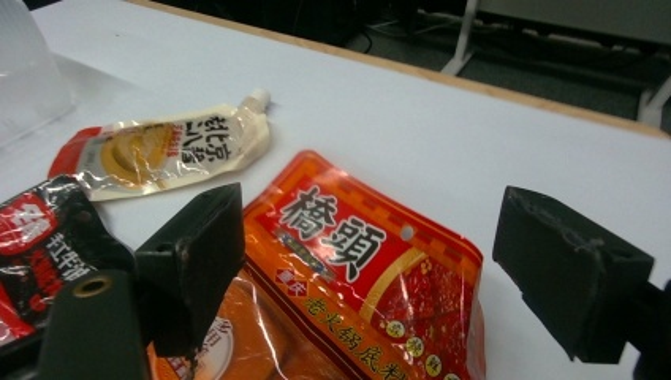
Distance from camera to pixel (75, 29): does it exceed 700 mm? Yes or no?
No.
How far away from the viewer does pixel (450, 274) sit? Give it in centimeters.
Approximately 15.9 cm.
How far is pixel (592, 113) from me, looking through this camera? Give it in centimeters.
Approximately 31.9 cm.
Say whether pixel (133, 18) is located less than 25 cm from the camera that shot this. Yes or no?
No.
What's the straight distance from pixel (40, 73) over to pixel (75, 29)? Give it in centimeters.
Approximately 23.0 cm.
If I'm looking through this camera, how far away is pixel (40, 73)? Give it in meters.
Approximately 0.289 m.
